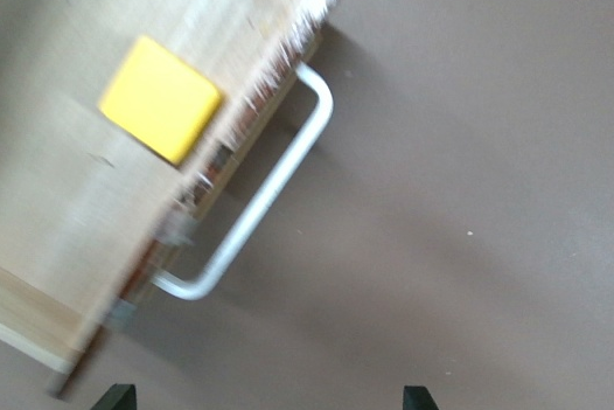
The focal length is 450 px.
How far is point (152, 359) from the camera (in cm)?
46.4
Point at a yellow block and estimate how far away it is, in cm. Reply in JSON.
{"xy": [159, 98], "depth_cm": 25.0}
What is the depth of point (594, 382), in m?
0.46
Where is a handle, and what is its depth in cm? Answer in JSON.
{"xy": [263, 195], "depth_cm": 28.6}
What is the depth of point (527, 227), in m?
0.43
